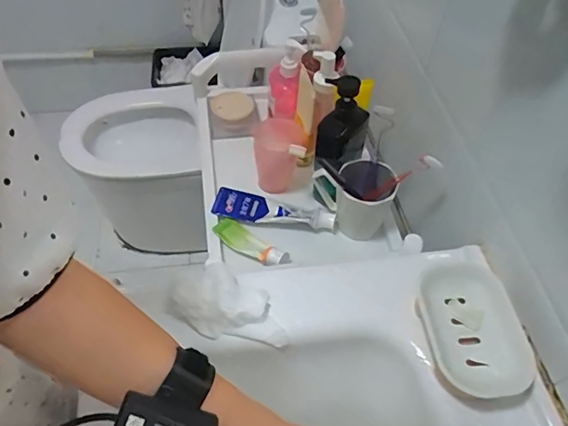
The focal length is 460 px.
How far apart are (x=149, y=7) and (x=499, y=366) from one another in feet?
4.920

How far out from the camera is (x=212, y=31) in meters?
1.395

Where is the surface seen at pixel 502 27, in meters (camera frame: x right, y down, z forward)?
(0.235, -0.199, 0.502)

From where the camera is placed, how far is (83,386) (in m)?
0.340

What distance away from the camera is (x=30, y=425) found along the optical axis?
44.7cm

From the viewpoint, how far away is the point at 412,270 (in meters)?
0.544

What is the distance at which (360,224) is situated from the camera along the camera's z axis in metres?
0.717

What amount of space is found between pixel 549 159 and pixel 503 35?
0.152 m

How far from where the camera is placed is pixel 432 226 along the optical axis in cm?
75.6

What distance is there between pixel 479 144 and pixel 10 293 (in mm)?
563

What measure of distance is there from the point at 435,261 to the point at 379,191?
166 millimetres

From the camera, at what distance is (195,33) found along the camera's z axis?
4.731 ft

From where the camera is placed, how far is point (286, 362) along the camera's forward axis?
0.515m

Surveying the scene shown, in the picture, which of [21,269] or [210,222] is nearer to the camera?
[21,269]

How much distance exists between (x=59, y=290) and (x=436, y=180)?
1.864ft

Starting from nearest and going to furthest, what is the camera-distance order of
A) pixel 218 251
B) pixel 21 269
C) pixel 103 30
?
pixel 21 269
pixel 218 251
pixel 103 30

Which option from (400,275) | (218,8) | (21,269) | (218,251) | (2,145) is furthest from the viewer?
(218,8)

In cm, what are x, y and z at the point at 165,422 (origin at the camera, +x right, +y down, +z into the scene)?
(-8.1, 14.3, 31.3)

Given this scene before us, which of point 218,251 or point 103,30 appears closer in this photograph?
point 218,251

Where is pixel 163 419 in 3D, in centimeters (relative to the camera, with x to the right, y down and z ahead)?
(-8.2, 14.1, 31.4)

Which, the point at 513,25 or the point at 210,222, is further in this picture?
the point at 210,222

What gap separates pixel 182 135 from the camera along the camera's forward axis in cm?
131.4

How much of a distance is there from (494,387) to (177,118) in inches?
44.21
